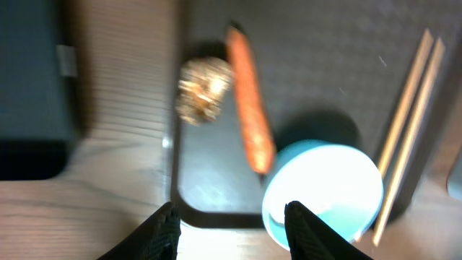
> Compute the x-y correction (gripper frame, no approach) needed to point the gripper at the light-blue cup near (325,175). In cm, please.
right 10.8 cm / down 9.4 cm
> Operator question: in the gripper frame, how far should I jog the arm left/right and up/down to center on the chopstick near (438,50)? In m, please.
right 0.217 m / up 0.040 m
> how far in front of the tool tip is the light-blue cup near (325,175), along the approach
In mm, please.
150 mm
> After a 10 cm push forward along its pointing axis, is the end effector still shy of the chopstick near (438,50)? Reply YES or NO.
YES
